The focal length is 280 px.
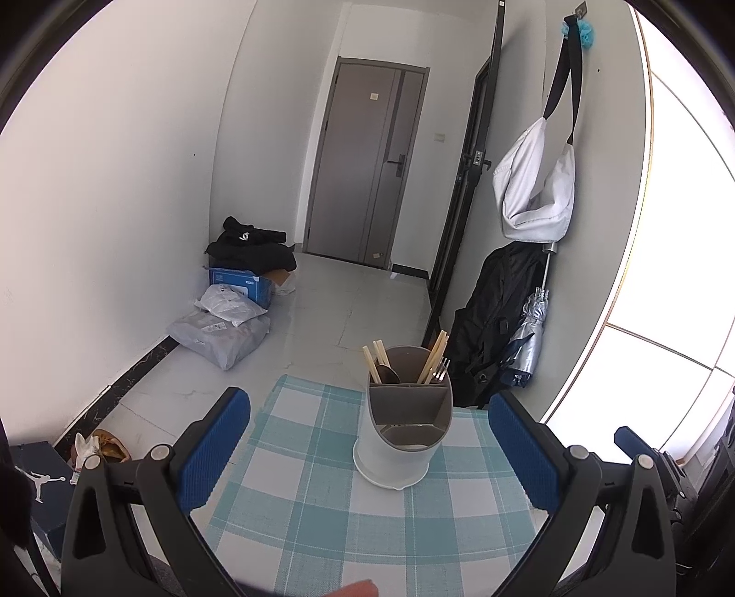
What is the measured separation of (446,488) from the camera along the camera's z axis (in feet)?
1.145

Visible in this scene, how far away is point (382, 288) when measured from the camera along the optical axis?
86.92 inches

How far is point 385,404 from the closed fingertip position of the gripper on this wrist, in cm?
22.6

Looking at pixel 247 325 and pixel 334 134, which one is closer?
pixel 247 325

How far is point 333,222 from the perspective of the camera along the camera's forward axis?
2.511 metres

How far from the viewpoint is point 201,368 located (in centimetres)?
101.0

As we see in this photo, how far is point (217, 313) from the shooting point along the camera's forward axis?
115.1cm

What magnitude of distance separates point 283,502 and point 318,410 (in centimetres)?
18.3

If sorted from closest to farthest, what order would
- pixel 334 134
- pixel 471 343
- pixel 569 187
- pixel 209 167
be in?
pixel 569 187 → pixel 471 343 → pixel 209 167 → pixel 334 134

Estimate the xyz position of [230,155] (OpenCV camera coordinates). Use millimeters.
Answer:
(-695, -809, 1164)

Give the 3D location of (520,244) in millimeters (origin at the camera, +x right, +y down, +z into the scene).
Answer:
(367, -164, 595)

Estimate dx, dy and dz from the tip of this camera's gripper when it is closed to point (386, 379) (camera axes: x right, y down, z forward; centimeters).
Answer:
(2.5, 4.7, 21.6)

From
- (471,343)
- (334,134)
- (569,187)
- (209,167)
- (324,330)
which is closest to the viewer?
(569,187)

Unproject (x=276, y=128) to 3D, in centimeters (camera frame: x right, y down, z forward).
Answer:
(-59.7, -122.3, 151.2)

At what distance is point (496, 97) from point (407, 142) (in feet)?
4.185

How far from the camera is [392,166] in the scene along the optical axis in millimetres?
2221

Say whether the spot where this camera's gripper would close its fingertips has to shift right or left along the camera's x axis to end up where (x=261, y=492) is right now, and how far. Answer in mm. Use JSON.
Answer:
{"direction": "left", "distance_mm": 136}

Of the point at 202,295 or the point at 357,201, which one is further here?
the point at 357,201

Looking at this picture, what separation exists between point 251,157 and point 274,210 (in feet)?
1.908

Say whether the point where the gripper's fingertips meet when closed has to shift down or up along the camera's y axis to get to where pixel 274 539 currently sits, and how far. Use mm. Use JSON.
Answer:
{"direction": "down", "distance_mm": 229}

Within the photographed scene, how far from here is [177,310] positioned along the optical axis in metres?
1.064

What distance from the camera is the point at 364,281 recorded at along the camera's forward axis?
2.253 m

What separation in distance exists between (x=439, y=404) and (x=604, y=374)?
1.249 ft

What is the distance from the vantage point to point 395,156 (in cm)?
218.0

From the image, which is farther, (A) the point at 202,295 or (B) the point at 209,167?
(A) the point at 202,295

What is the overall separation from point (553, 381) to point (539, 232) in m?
0.308

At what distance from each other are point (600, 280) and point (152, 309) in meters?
1.378
